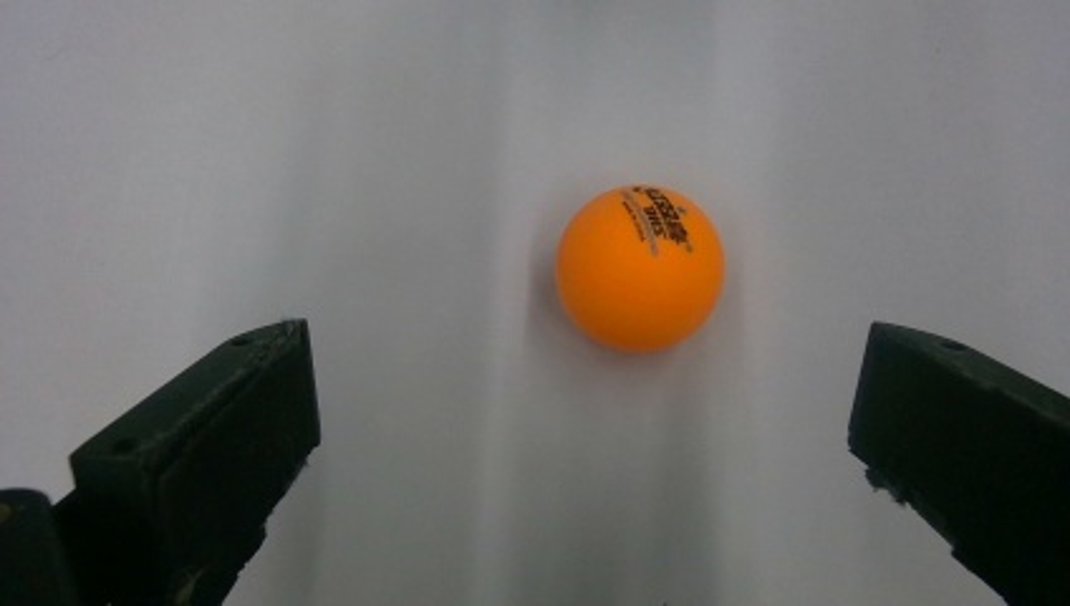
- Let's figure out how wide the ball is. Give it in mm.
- 37 millimeters
